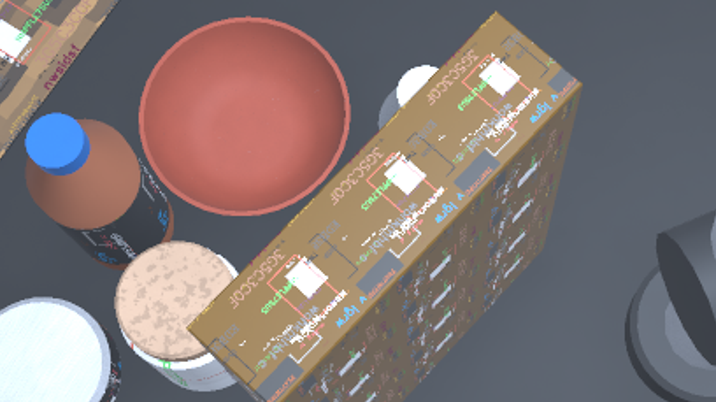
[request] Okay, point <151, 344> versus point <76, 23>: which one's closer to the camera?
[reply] point <151, 344>
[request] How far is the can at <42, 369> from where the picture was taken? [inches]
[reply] 32.6
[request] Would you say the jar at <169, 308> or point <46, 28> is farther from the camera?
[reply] point <46, 28>
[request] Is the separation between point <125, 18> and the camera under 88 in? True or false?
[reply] true
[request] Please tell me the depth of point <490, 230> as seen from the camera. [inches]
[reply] 26.3
